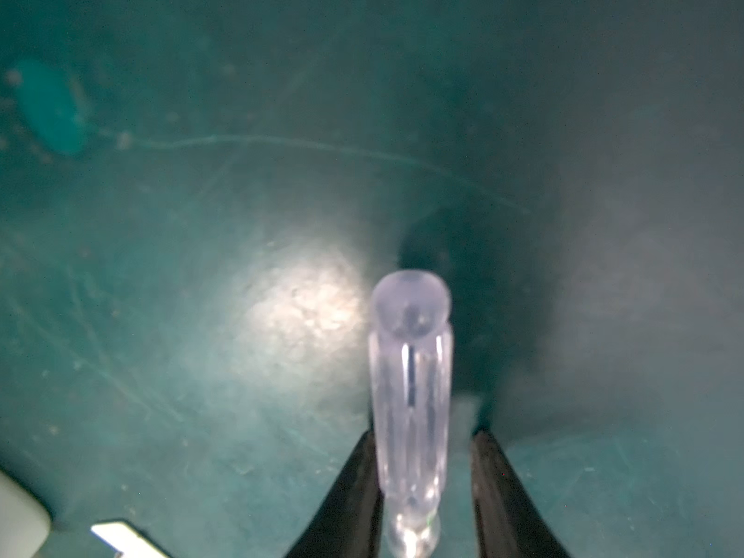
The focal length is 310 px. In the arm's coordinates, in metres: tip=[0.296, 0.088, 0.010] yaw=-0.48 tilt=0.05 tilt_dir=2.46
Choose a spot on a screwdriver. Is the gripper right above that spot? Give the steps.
Screwdriver: pixel (411, 386)
Spot straight below the gripper: (420, 451)
Offset right in the picture ~ -0.002 m
Offset up in the picture ~ 0.026 m
Picture right, in the arm's axes = (cos(yaw), sin(yaw)) = (cos(-0.48), sin(-0.48)) = (0.887, -0.462)
Picture up, in the arm's axes = (-sin(yaw), cos(yaw)) = (0.462, 0.887)
Move = offset right * picture right + offset up * picture up = -0.002 * (0.887, -0.462) + 0.026 * (0.462, 0.887) = (0.010, 0.024) m
Goal = tip + move = (0.296, 0.088) + (0.010, 0.024) = (0.306, 0.112) m
Length of the move = sqrt(0.010**2 + 0.024**2) = 0.026 m
Lined up (within 0.02 m)? 0.026 >= 0.02, so no
